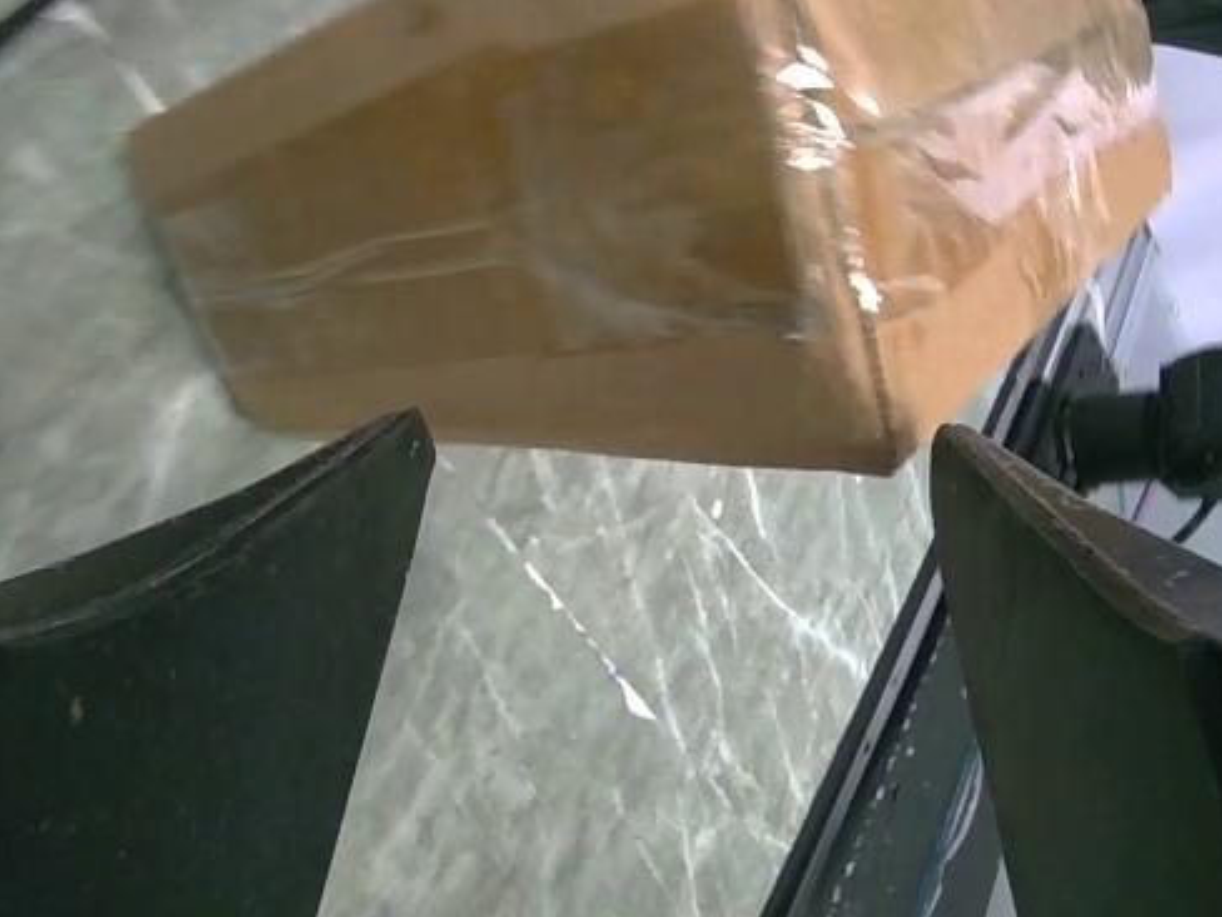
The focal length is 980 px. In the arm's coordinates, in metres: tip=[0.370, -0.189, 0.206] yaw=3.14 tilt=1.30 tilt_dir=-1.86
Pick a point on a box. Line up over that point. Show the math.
Box: pixel (719, 166)
Spot straight below the gripper: (220, 522)
Error right in the picture: about -0.012 m, after correcting for the viewing angle (in raw pixels, the point is right of the landing spot)
Error up in the picture: about 0.034 m
Picture right, in the arm's axes = (cos(yaw), sin(yaw)) = (cos(3.14), sin(3.14)) = (-1.000, 0.002)
Picture up, in the arm's axes = (-sin(yaw), cos(yaw)) = (-0.002, -1.000)
Move = error right * picture right + error up * picture up = -0.012 * (-1.000, 0.002) + 0.034 * (-0.002, -1.000) = (0.012, -0.034) m
New position = tip + move = (0.370, -0.189) + (0.012, -0.034) = (0.382, -0.223) m
Length of the move = sqrt(0.012^2 + (-0.034)^2) = 0.036 m
Already lined up (within 0.02 m)? 0.036 >= 0.02, so no
